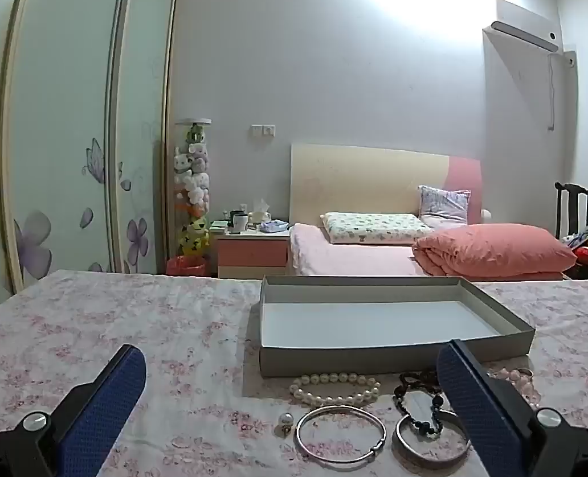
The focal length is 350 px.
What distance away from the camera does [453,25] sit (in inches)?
89.47

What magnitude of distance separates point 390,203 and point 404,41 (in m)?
1.276

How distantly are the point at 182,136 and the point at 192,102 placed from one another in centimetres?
27.8

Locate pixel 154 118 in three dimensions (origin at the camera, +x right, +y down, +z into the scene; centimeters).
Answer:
(-90.8, -78.8, 207.3)

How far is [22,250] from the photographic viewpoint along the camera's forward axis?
2.860 feet

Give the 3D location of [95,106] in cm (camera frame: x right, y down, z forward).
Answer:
(-88.3, -59.5, 131.1)

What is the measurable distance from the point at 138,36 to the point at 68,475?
83.43 inches

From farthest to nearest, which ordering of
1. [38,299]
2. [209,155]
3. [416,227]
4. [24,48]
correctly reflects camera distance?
[209,155] > [416,227] > [24,48] > [38,299]

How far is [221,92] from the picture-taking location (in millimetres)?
2295

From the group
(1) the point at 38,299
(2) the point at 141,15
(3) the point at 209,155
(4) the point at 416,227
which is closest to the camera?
(1) the point at 38,299

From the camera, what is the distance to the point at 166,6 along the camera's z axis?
76.21 inches

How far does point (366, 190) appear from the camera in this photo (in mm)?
2427

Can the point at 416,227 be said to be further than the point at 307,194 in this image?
No

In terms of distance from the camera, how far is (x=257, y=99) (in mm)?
2326

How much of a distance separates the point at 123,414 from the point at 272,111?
2.457m

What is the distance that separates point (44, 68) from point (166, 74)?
1.436 metres

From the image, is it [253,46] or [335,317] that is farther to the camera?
[253,46]

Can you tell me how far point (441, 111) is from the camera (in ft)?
7.945

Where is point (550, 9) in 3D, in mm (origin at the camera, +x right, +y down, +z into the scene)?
(2577, -2314, 2236)

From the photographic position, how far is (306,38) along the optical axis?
2.254 meters

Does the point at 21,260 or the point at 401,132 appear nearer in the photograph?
the point at 21,260

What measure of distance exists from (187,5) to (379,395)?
2764 millimetres

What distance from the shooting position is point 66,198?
1155 millimetres
